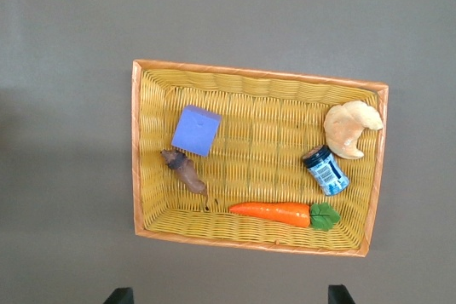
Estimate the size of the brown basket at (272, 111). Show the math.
Real span ≈ 39.0 cm
Opposite edges: (133, 148), (381, 171)
Span in the image = √((381 − 133)² + (171 − 148)²) = 249 px
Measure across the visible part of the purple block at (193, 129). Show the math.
Real span ≈ 5.7 cm
Opposite edges: (178, 124), (214, 136)
Span in the image = √((214 − 178)² + (136 − 124)²) = 38 px
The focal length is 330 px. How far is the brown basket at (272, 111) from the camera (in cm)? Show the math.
Distance = focal length × real span ÷ span in the image = 330 × 39.0 ÷ 249 = 51.7 cm
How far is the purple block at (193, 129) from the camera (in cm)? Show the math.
Distance = focal length × real span ÷ span in the image = 330 × 5.7 ÷ 38 = 49.5 cm
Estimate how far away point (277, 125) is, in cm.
57.0
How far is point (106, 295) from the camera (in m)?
0.624
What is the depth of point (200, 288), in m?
0.622
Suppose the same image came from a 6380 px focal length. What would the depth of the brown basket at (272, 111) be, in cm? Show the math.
Distance = focal length × real span ÷ span in the image = 6380 × 39.0 ÷ 249 = 999.3 cm
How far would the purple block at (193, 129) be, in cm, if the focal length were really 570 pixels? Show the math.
Distance = focal length × real span ÷ span in the image = 570 × 5.7 ÷ 38 = 85.5 cm
